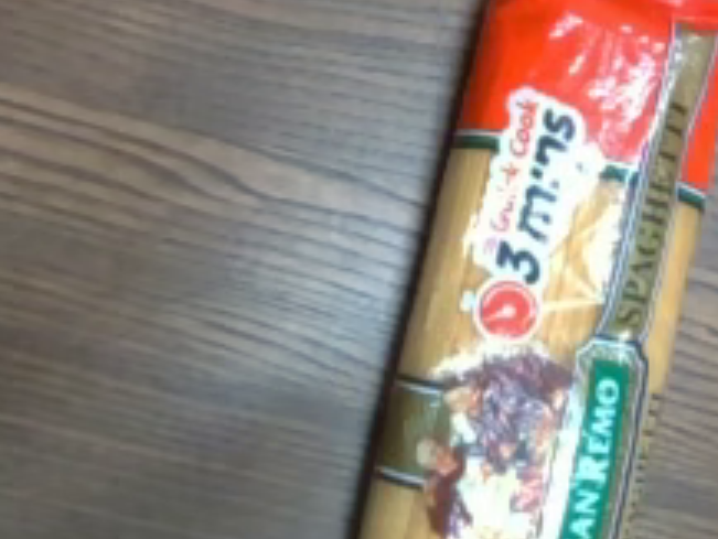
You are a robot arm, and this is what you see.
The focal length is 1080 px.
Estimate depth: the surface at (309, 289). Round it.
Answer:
approx. 34 centimeters
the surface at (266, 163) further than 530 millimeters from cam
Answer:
no
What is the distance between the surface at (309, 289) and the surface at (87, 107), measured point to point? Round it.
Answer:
approx. 9 centimeters
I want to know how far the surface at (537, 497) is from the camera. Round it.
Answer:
approx. 31 centimeters
